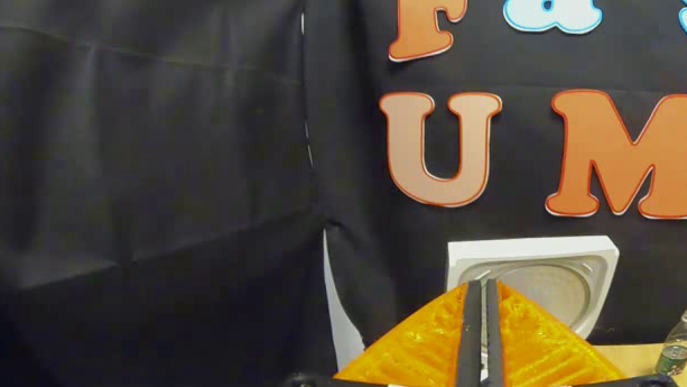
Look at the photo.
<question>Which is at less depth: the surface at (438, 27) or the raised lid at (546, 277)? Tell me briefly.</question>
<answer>That would be the raised lid at (546, 277).</answer>
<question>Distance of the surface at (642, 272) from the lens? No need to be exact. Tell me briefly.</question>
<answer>Approximately 23 inches.</answer>
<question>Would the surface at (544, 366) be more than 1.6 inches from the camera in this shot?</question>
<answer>yes</answer>
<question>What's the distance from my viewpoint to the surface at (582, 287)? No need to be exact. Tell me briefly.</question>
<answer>Estimated at 15 inches.</answer>
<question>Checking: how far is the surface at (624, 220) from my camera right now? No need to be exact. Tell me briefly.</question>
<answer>The depth is 23 inches.</answer>
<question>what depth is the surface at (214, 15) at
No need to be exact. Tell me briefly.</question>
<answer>Approximately 28 inches.</answer>
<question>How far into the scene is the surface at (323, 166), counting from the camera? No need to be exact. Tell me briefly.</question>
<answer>Maybe 41 inches.</answer>
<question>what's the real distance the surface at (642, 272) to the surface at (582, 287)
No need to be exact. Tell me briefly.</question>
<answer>About 15 inches apart.</answer>
